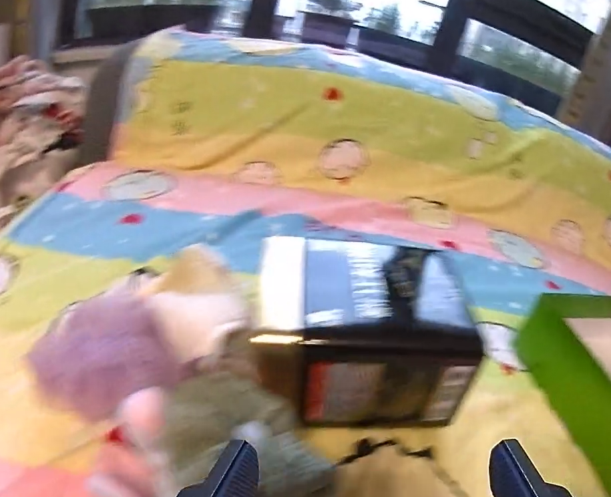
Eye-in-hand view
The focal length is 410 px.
### Along the viewing direction, how far away is point <55, 438>? Answer in a sentence.
The camera is 22.6 centimetres from point <55, 438>.

### Along the viewing direction, how far away is point <214, 160>? Answer in a sentence.
The camera is 62.3 centimetres from point <214, 160>.

### Along the viewing direction, how far away is point <189, 204>? Answer in a sentence.
The camera is 51.2 centimetres from point <189, 204>.

### Along the viewing direction, how far away is point <235, 234>? Answer in a sentence.
The camera is 46.4 centimetres from point <235, 234>.

### Along the viewing direction, how far away is point <187, 369>? Answer in a sentence.
The camera is 20.3 centimetres from point <187, 369>.

### Along the viewing direction, how far away is point <408, 228>? Answer in a sentence.
The camera is 54.5 centimetres from point <408, 228>.

